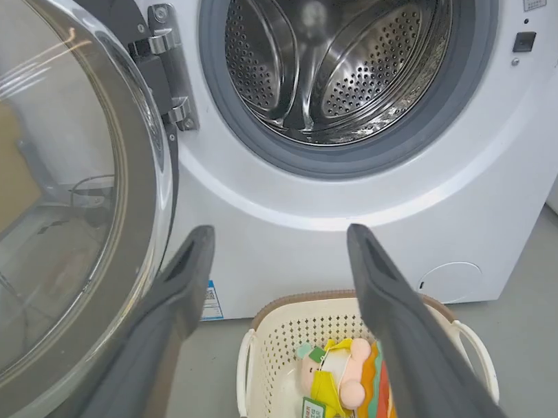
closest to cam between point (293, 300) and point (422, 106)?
point (422, 106)
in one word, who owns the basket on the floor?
unknown
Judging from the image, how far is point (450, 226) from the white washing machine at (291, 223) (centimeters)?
24.6
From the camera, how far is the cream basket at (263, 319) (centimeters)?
49.6
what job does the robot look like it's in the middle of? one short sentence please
it seems to be moving items between the basket and the washing machine.
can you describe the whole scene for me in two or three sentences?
a white front-loading washing machine stands on a grey floor with its round door swung open to the left, showing a shiny metal drum. below it is a cream basket with a brown rim, holding some colorful items. two dark gripper fingers reach in from the bottom of the view.
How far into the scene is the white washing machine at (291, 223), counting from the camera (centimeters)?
51.5
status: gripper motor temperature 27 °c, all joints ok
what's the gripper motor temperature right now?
27 °c
